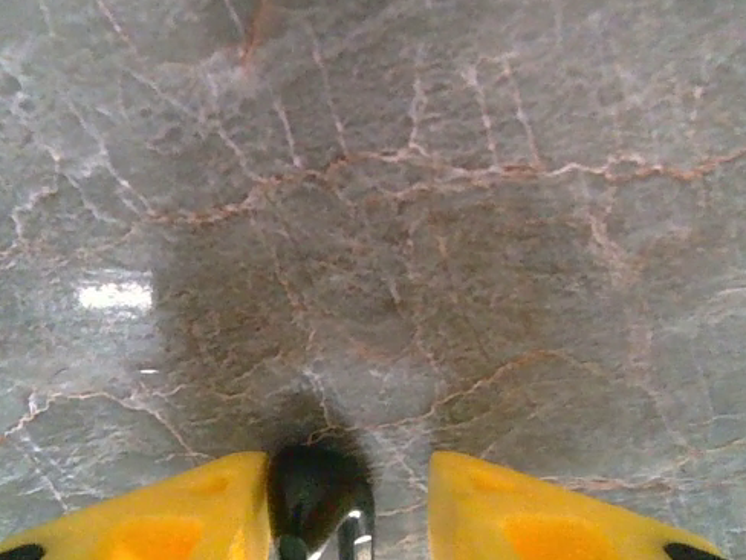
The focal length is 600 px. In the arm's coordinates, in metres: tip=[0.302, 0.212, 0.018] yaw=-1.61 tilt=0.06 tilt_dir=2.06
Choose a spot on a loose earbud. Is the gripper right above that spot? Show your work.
Loose earbud: pixel (317, 496)
Spot straight below the gripper: (351, 480)
Offset right in the image ≈ -0.004 m
Offset up in the image ≈ 0.004 m
Image right, in the arm's axes = (cos(yaw), sin(yaw)) = (cos(-1.61), sin(-1.61)) = (-0.039, -0.999)
Image up, in the arm's axes = (-sin(yaw), cos(yaw)) = (0.999, -0.039)
Move = offset right · image right + offset up · image up = -0.004 · (-0.039, -0.999) + 0.004 · (0.999, -0.039) = (0.004, 0.004) m
Goal = tip + move = (0.302, 0.212) + (0.004, 0.004) = (0.306, 0.216) m
Distance to move = √(0.004² + 0.004²) = 0.006 m
Lined up (within 0.02 m)? 0.006 < 0.02, so yes
